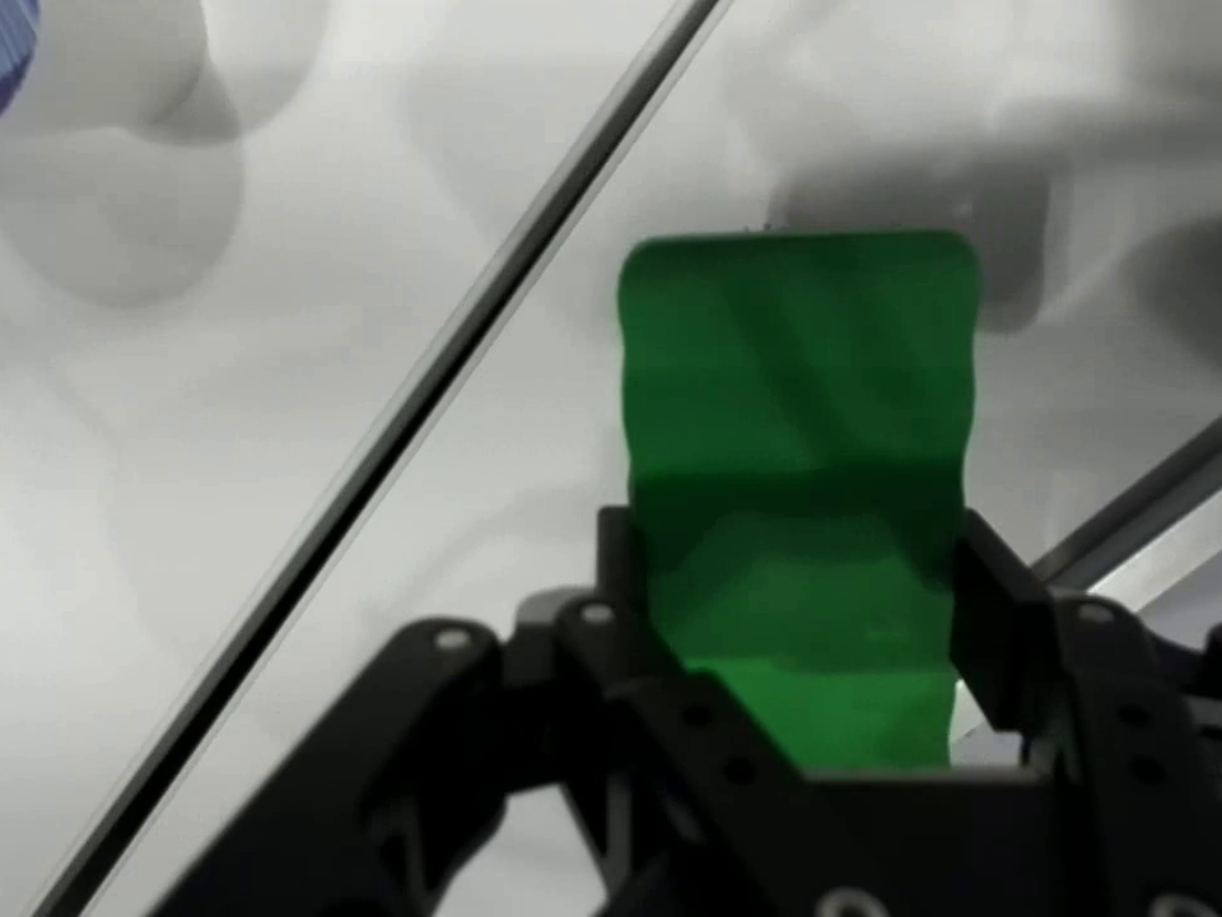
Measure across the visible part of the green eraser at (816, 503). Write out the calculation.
Real size ≈ 5.6 cm
Edge pixels: (632, 506), (964, 501)
Size in pixels = √((964 − 632)² + (506 − 501)²) = 332 px
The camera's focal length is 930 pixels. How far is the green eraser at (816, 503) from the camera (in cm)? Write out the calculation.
Depth = focal length × real size ÷ size in pixels = 930 × 5.6 ÷ 332 = 15.7 cm
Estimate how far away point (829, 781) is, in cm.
9.6
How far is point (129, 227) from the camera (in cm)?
26.7
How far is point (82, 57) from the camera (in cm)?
20.5
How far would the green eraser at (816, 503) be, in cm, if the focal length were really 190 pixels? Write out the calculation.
Depth = focal length × real size ÷ size in pixels = 190 × 5.6 ÷ 332 = 3.2 cm
